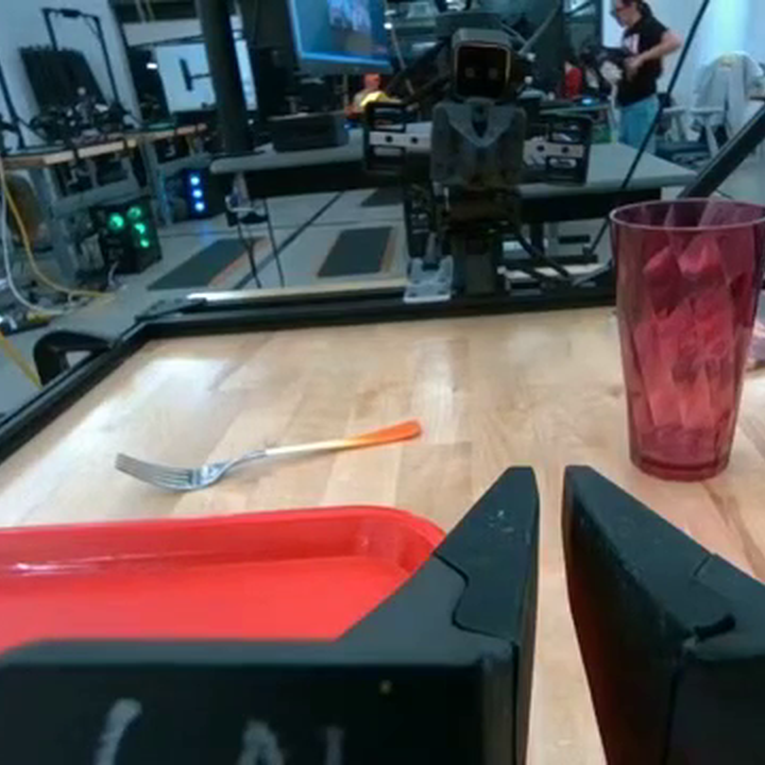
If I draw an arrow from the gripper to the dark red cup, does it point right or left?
Right

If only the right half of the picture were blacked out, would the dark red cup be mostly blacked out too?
Yes

